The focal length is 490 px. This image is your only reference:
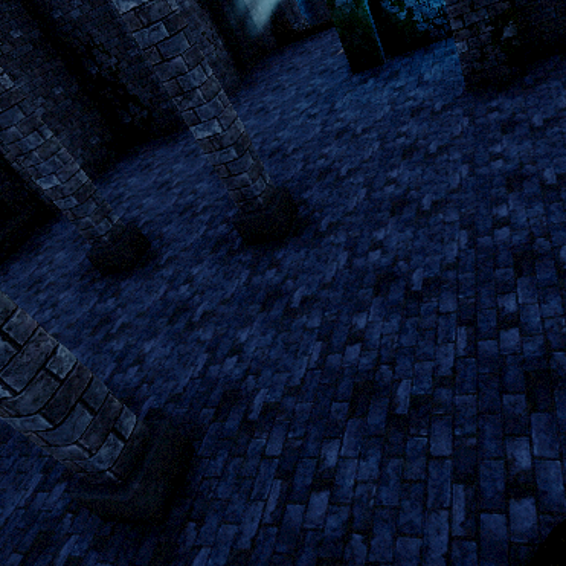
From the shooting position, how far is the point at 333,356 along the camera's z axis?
496 centimetres

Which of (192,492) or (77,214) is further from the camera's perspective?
(77,214)

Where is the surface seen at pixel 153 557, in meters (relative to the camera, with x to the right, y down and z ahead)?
(-1.04, 2.23, 4.24)

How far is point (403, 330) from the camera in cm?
478

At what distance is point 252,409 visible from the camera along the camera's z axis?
4940mm

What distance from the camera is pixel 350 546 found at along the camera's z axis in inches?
139

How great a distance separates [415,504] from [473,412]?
33.1 inches

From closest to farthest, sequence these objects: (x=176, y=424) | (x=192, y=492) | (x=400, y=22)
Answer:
(x=192, y=492)
(x=176, y=424)
(x=400, y=22)

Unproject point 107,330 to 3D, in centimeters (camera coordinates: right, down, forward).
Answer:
(-253, 67, 746)

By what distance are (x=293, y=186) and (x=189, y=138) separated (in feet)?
20.9

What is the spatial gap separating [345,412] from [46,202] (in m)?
11.3

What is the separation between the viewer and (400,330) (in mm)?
4796

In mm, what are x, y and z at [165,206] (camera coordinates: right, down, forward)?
(-2389, -1606, 10326)

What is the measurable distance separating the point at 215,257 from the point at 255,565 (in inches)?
186

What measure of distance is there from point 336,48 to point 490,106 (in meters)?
8.35

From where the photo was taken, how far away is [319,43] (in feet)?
51.7

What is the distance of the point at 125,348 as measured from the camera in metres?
6.86

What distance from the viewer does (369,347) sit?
4822 millimetres

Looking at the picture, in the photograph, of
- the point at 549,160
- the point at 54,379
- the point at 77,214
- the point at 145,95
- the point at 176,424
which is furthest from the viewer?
the point at 145,95

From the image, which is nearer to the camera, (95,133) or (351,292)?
(351,292)

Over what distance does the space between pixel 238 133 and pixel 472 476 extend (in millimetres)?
4968

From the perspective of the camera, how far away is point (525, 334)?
161 inches
